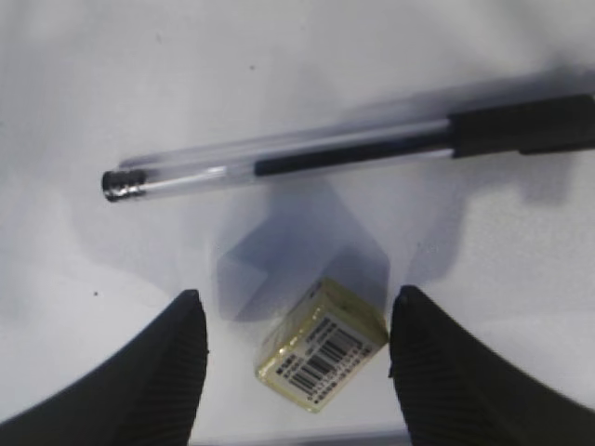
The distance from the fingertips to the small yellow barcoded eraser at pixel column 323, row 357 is 16 mm.
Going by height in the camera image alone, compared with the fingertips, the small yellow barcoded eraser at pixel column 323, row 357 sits lower.
